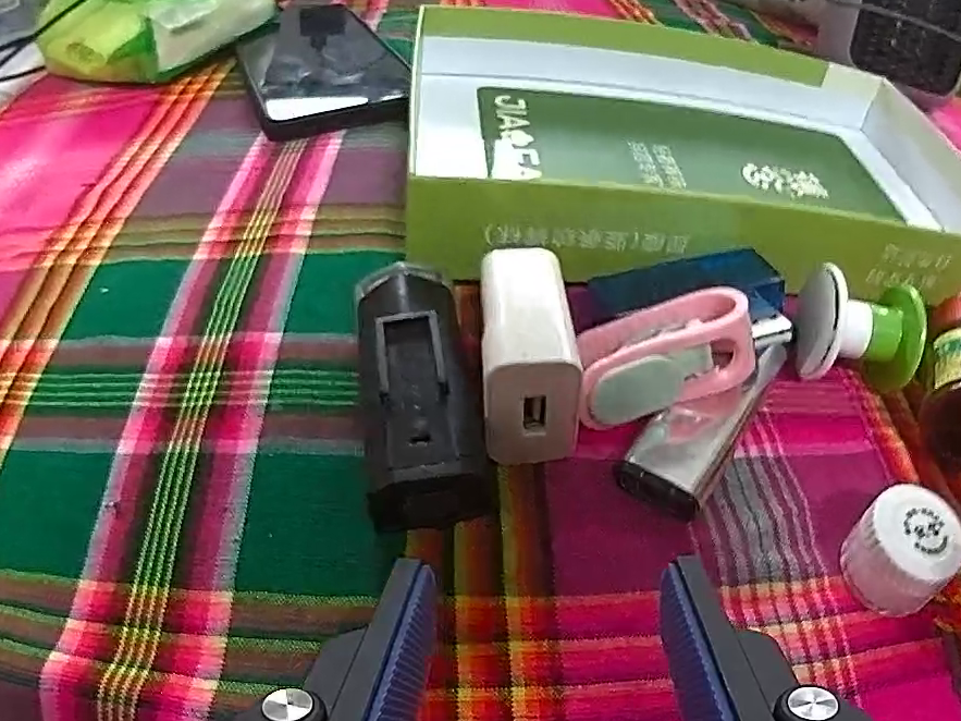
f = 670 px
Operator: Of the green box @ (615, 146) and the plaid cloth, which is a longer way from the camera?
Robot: the green box
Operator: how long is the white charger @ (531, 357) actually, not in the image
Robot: Around 51 mm, longest side.
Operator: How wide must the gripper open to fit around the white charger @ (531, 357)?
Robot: Looks like 20 mm.
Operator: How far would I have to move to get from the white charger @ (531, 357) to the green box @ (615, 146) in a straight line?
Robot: It comes to 153 mm.
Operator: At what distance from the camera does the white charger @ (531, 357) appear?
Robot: The white charger @ (531, 357) sits about 135 mm away.
